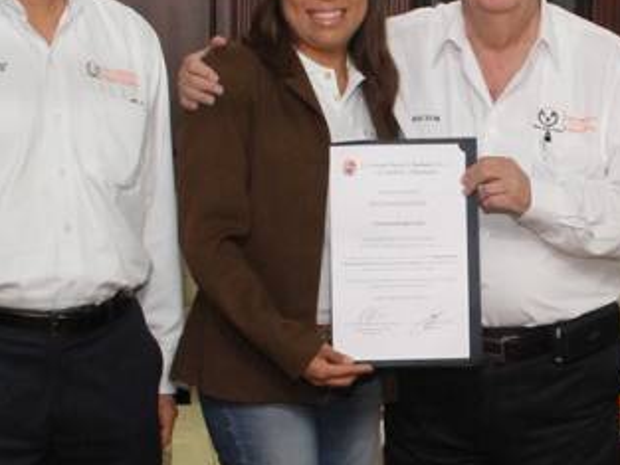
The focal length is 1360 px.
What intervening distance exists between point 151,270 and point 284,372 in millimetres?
339

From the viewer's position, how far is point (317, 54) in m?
2.12

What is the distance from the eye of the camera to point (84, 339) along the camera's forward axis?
2.11 meters

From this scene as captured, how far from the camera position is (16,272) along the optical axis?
2.04 meters

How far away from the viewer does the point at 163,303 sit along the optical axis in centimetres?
230

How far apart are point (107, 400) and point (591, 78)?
3.04 ft

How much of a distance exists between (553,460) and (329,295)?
455mm

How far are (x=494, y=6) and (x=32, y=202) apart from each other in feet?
2.55

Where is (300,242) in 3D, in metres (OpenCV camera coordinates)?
(-0.01, 0.01, 2.07)

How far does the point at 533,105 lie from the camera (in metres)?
2.19

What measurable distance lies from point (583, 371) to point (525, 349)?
0.11 m

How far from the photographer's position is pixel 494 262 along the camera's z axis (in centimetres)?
217

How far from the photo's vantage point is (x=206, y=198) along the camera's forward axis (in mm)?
2024

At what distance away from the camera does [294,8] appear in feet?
6.84

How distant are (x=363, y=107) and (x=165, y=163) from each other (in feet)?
1.17

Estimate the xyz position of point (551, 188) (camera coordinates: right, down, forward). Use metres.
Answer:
(0.37, -0.07, 2.09)

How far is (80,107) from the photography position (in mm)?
2103

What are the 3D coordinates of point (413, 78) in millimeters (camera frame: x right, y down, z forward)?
(172, -257, 2249)
